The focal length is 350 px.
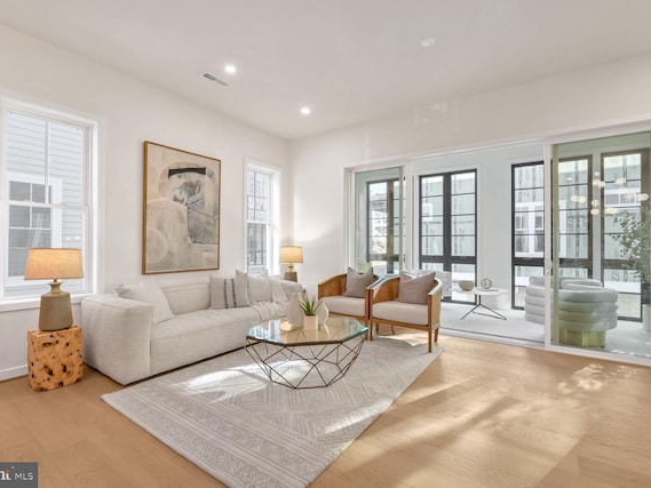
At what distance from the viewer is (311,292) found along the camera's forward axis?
18.7 ft

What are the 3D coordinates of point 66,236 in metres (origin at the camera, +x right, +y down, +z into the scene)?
(-2.54, -0.08, 3.39)

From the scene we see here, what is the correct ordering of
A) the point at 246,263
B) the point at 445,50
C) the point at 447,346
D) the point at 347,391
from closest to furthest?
the point at 347,391
the point at 445,50
the point at 447,346
the point at 246,263

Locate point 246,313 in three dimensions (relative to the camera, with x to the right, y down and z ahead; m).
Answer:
(-0.89, 0.79, 3.90)

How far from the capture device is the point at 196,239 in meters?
4.38

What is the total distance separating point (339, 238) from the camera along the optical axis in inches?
211

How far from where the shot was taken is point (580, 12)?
2.72 m

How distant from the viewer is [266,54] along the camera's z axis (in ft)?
10.9

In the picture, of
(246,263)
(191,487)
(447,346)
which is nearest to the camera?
(191,487)

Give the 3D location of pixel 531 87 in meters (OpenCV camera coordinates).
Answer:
(2.32, -1.76, 3.88)

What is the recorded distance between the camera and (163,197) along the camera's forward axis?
404 cm

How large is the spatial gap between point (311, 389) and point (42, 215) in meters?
2.95

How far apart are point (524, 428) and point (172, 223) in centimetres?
392

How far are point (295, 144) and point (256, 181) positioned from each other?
97 cm

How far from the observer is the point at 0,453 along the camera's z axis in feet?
6.29

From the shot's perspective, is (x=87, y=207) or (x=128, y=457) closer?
(x=128, y=457)

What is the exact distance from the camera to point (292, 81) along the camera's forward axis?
12.8ft

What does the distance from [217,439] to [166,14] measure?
316cm

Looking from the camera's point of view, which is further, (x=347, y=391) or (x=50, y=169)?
(x=50, y=169)

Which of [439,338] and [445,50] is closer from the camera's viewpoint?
[445,50]

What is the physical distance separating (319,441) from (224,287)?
2.48m

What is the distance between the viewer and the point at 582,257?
3685mm

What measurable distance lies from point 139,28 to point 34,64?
41.0 inches
